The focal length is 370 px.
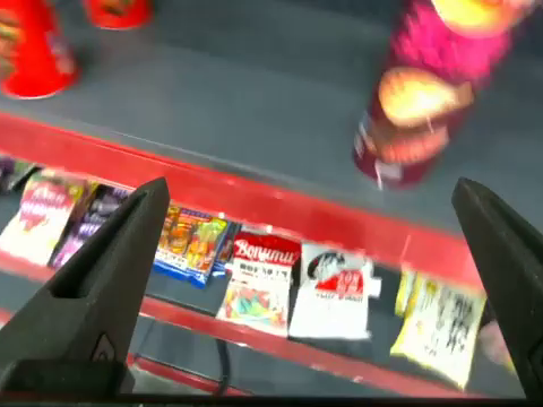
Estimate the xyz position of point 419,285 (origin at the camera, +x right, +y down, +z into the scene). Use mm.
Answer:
(272, 152, 678)

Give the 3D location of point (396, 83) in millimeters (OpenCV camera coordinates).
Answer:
(80, -77, 236)

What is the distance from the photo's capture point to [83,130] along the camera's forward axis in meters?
0.322

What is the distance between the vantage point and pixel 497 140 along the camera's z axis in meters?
0.350

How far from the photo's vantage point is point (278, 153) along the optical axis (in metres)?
0.318

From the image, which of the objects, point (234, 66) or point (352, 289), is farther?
point (352, 289)

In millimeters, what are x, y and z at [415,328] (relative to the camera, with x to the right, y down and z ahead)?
(251, 218, 638)

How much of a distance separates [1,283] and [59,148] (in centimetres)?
93.4

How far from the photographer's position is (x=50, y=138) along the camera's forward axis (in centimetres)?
32.8

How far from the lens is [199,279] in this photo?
667 mm

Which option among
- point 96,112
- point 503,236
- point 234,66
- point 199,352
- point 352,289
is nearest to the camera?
point 503,236

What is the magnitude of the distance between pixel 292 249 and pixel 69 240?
42.5 cm

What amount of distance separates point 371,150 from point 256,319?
0.453 metres

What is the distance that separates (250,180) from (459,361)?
0.543 metres

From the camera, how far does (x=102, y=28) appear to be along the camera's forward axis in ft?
1.350

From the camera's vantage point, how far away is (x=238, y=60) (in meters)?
0.397

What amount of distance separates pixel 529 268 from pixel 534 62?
472mm

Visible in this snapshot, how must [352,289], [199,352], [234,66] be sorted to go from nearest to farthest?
1. [234,66]
2. [352,289]
3. [199,352]

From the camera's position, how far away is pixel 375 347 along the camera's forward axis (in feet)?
2.093

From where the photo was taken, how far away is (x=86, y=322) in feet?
0.245

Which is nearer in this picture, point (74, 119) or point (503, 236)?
point (503, 236)

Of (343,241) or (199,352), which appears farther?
(199,352)

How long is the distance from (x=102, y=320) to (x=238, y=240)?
0.621 m
